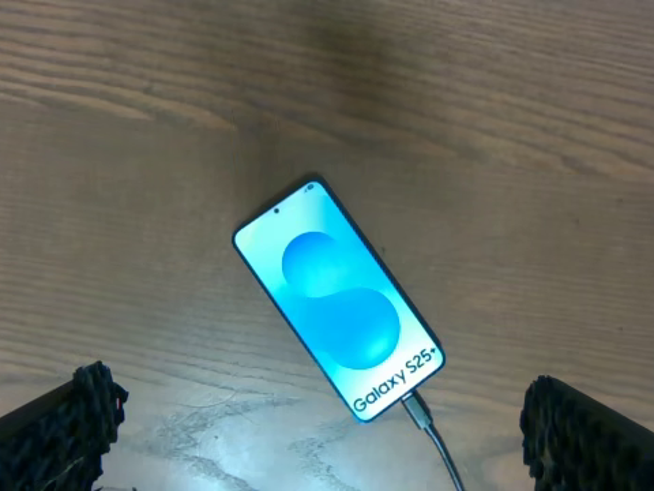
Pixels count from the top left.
Measured at the fingertips, my distance to the phone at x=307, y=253 is 20.7 cm.
